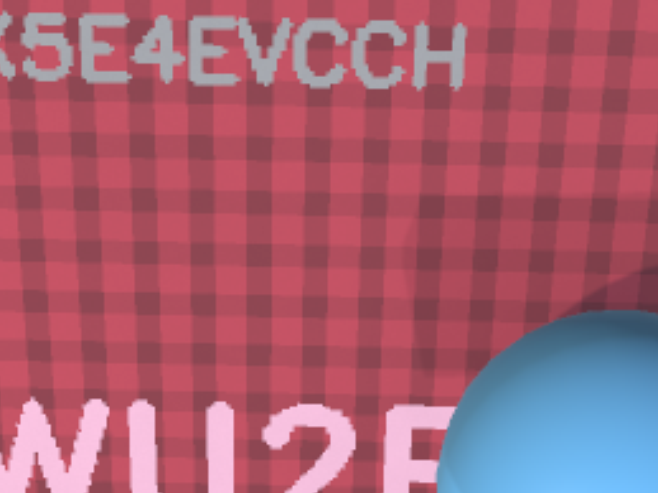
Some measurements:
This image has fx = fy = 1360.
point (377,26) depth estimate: 9.6 inches
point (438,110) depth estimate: 9.9 inches
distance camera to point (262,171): 10.1 inches
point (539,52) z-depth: 9.7 inches
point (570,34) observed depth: 9.7 inches
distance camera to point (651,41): 9.7 inches
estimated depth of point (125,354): 10.7 inches
